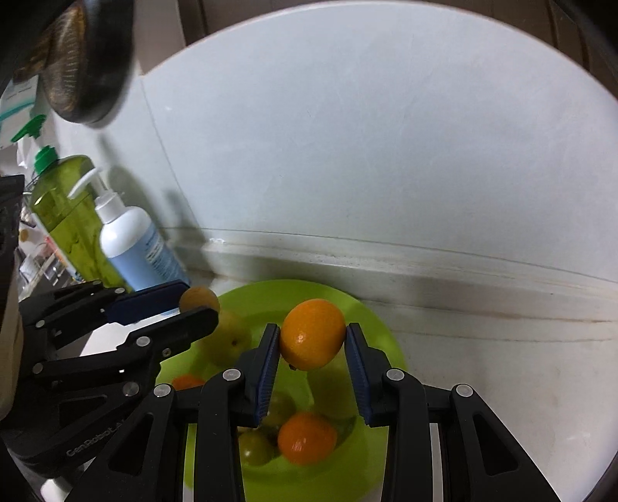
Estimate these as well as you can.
Operator: In a horizontally flipped copy of this photo, which side of the soap bottle seen at (x=131, y=241) would the orange seen at (x=312, y=337) be on: left or right?
Robot: left
Operator: If this photo were rotated 360 degrees, which side would the soap bottle seen at (x=131, y=241) be on, right or left?
Robot: left
Operator: If pixel rows were numbered from the bottom of the photo upward, which of the soap bottle seen at (x=131, y=241) or the green apple seen at (x=222, y=347) would sit on a higher-numbered row?
Robot: the soap bottle
Operator: To get the green apple seen at (x=222, y=347) sharp after focusing on the orange seen at (x=312, y=337), would the focus have to move farther out?
Robot: yes
